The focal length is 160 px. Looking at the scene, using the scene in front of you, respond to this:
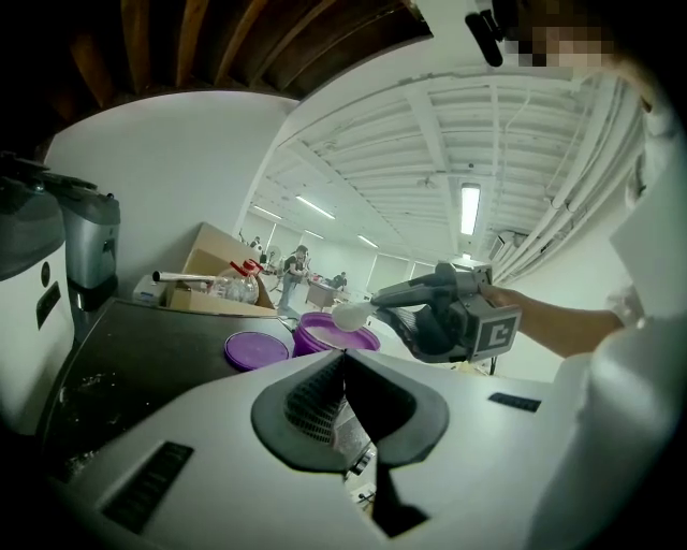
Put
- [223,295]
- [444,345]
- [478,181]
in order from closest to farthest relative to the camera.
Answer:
[444,345], [223,295], [478,181]

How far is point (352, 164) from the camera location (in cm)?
212.2

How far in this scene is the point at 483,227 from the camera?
202.1 centimetres

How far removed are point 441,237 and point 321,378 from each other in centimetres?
428.7

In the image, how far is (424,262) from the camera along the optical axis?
13.869ft

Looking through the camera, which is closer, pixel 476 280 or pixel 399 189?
pixel 476 280

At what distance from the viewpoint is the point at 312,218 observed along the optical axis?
15.339ft

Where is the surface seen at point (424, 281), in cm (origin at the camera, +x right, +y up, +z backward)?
(11.5, -1.5, -21.1)

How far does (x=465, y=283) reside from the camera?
0.552 feet

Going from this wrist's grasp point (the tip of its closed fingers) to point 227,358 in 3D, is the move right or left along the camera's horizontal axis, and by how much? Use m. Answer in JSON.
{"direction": "left", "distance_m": 0.266}

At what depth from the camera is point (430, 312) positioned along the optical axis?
20.3 centimetres

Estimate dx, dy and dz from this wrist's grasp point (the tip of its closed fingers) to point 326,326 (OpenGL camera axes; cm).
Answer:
(-4.2, -7.5, -26.1)

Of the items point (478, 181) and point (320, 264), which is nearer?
point (478, 181)

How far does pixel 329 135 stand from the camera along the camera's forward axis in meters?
1.624

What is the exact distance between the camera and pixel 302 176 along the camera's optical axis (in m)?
2.841

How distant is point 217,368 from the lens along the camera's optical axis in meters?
0.254

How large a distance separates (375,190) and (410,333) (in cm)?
291.6

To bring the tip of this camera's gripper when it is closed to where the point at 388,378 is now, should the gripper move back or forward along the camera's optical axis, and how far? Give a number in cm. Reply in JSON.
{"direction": "back", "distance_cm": 4.4}

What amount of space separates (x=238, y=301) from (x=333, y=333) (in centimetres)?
60.1

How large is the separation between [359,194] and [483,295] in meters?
3.111

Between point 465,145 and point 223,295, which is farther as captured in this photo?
point 465,145

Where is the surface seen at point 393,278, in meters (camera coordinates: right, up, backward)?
(1.457, -0.203, -4.423)

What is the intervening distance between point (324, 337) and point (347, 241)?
469.7 centimetres

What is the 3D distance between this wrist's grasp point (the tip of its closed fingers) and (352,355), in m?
0.013

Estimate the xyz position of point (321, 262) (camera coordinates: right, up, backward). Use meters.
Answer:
(-0.609, 0.273, -4.942)

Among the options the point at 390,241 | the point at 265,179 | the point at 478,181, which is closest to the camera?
the point at 478,181

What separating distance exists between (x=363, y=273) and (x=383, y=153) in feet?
10.741
